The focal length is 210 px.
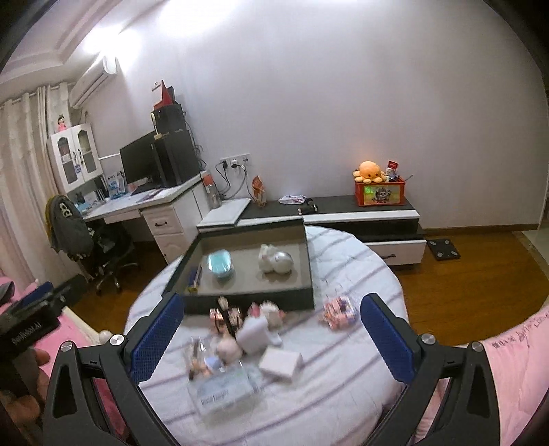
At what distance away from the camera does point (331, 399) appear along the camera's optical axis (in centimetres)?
19.4

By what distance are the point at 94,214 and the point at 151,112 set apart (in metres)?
1.129

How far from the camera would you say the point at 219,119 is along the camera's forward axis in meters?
1.345

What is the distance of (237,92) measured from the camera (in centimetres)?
121.8

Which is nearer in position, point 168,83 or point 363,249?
point 363,249

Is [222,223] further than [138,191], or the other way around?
[138,191]

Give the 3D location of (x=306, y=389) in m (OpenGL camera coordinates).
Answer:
(0.045, -0.196, -0.214)

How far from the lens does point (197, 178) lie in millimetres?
1438

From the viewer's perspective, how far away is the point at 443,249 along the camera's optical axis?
1.231m

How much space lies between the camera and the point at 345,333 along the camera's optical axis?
0.277m

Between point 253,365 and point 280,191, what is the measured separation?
55.00 inches

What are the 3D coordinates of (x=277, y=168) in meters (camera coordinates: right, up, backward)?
(0.048, 0.477, -1.472)

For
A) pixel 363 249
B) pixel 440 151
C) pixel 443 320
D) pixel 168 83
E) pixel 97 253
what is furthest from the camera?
pixel 97 253

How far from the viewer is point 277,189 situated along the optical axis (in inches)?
61.19

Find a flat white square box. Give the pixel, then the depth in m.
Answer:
(280, 364), 0.239 m

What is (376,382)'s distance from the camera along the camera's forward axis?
0.643 feet

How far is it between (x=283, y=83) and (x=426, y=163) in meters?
1.159

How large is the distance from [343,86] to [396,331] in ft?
4.846

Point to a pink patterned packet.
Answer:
(338, 310)
